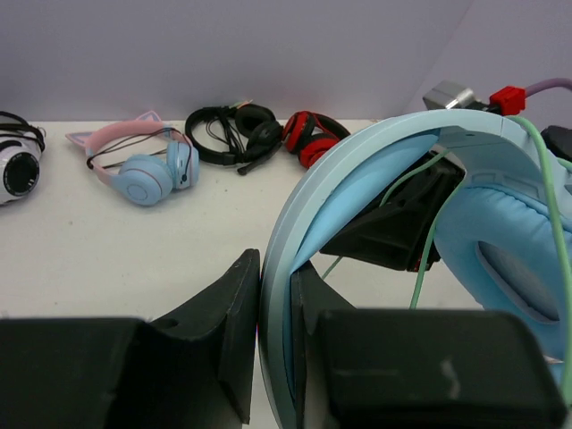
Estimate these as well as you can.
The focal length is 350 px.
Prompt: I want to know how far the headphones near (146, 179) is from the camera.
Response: around 53.7 cm

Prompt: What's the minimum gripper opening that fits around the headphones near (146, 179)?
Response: around 15.9 cm

